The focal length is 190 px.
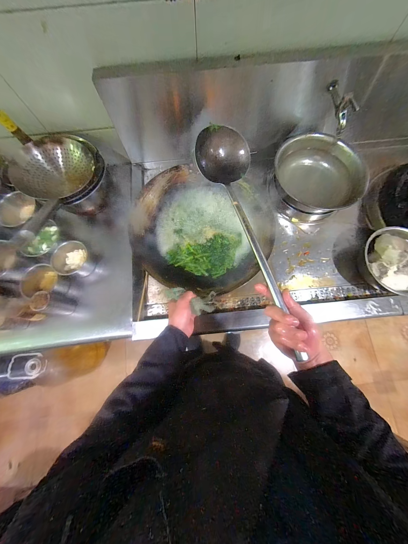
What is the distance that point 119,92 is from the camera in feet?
2.287

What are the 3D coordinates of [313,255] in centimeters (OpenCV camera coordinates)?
(43.8, -6.8, 75.8)

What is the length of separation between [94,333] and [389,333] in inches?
74.64

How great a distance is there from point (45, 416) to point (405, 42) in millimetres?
2850

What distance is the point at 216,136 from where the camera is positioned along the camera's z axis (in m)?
0.402

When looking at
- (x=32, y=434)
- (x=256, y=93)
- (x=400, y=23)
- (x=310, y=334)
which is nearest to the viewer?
(x=310, y=334)

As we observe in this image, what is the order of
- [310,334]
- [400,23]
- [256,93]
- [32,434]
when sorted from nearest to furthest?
[310,334] < [400,23] < [256,93] < [32,434]

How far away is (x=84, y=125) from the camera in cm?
73.8

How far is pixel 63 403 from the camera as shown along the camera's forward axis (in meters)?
1.355

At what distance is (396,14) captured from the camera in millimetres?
534

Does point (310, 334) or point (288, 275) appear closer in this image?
point (310, 334)

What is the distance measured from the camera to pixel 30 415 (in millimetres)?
1249

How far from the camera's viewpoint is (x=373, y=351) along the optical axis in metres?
1.344

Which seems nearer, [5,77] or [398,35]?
[5,77]

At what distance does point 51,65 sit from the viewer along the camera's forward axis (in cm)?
59.8

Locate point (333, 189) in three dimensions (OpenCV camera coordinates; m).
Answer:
(0.530, -0.338, 0.778)

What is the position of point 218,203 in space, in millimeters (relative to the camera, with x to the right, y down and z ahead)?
(53, -249, 691)

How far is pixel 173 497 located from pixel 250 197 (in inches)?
30.28

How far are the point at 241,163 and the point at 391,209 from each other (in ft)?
2.317

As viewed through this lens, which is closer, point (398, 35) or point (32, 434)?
point (398, 35)

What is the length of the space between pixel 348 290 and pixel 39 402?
193.0cm

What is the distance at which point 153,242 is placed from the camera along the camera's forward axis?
646mm

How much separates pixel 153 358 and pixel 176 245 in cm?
38.1
